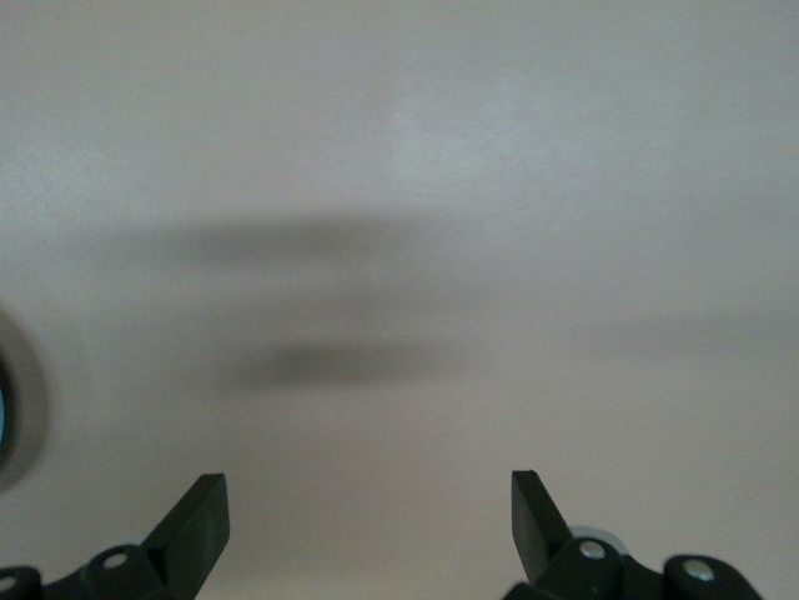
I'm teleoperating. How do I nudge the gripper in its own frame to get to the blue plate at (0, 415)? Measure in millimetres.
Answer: left: 294 mm; down: 50 mm; forward: 200 mm
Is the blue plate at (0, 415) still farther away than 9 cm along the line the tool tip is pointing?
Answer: yep
